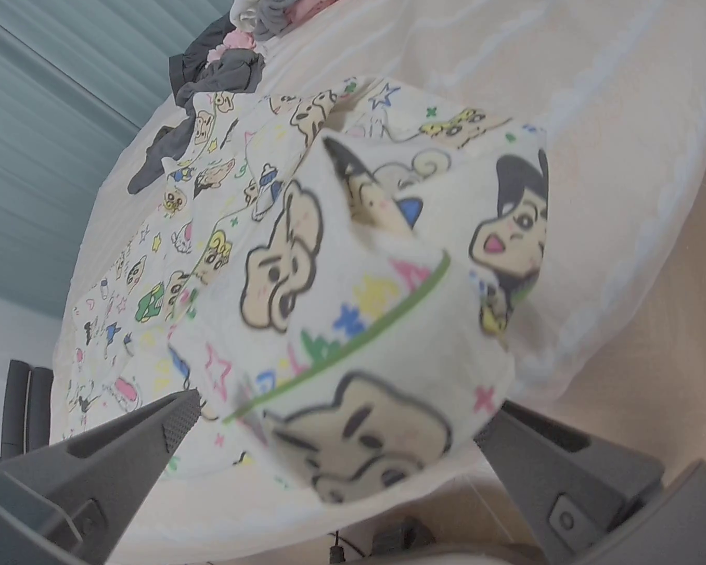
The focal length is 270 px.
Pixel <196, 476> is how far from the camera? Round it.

5 inches

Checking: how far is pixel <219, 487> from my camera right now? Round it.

5 inches

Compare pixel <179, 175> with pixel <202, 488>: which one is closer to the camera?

Pixel <202, 488>

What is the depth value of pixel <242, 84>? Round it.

12 inches

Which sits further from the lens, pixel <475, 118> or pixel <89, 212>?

Pixel <89, 212>

